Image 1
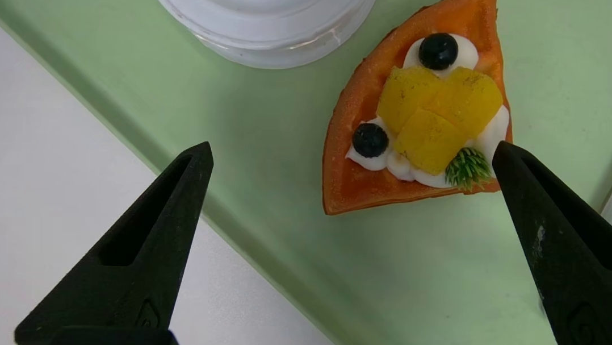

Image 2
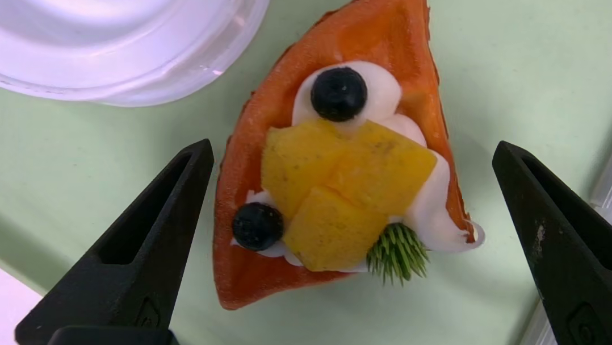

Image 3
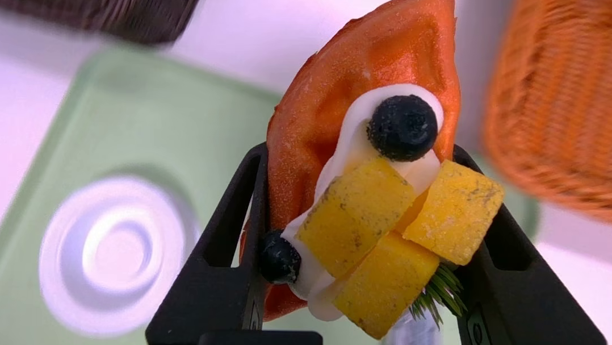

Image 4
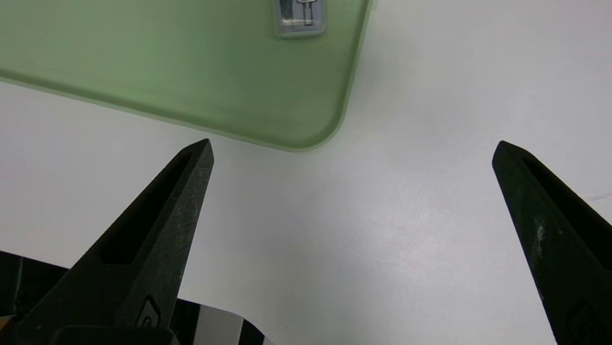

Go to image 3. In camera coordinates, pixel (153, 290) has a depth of 9.7 inches.
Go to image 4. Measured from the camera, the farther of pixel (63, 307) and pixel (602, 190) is pixel (602, 190).
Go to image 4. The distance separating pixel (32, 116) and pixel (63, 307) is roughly 11.7 inches.
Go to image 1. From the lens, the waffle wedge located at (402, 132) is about 4.9 inches away.
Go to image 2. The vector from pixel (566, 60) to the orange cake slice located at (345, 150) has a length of 4.2 inches.
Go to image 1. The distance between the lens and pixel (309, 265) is 7.2 inches.
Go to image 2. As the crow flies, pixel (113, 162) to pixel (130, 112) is 0.8 inches.
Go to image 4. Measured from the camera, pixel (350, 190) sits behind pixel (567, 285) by 7.9 inches.
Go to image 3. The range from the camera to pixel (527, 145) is 10.2 inches.
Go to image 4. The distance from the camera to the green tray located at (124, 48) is 11.0 inches.
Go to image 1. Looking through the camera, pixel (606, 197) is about 6.5 inches away.
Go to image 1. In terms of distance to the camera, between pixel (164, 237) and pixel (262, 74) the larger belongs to pixel (262, 74).
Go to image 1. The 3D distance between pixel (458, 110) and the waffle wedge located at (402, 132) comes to 0.8 inches.
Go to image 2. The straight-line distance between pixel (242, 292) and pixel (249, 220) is 1.1 inches.
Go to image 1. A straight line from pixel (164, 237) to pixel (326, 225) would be 4.2 inches long.
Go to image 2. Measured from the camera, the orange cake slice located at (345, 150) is 3.3 inches away.
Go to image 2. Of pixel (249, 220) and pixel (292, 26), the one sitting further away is pixel (292, 26).
